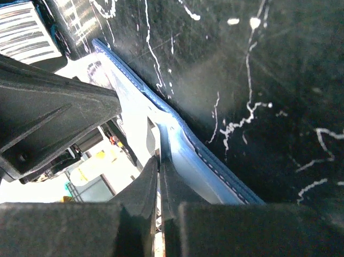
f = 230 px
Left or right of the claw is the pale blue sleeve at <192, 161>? right
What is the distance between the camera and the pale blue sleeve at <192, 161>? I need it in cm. 10.4 centimeters
